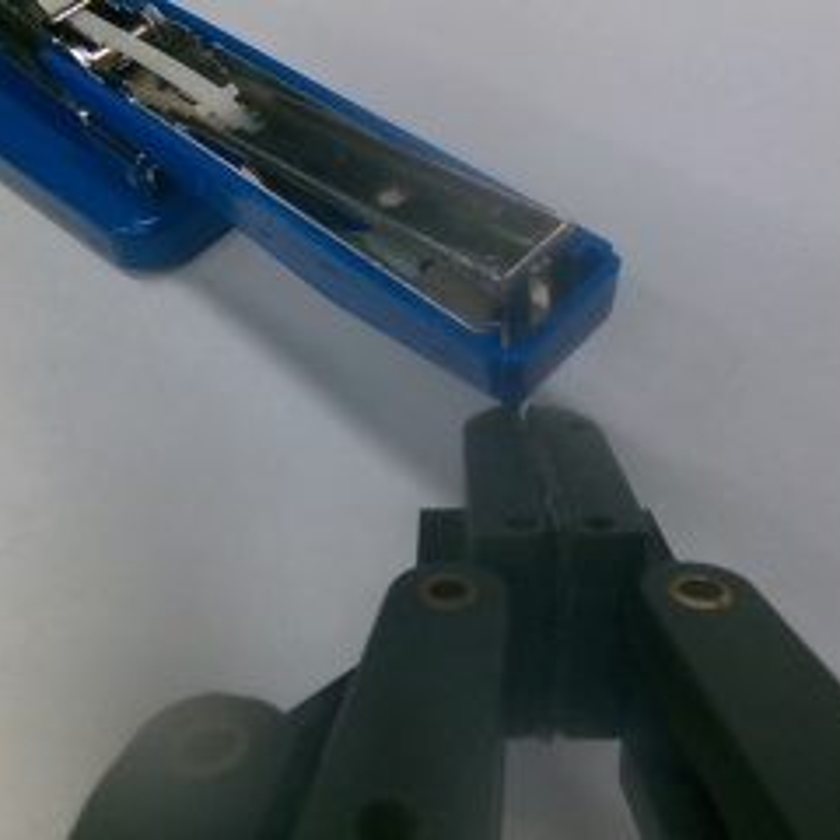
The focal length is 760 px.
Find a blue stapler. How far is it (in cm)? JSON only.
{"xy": [162, 134], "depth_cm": 12.6}
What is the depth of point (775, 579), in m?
0.114
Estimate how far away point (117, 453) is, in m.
0.131
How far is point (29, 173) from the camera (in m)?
0.155
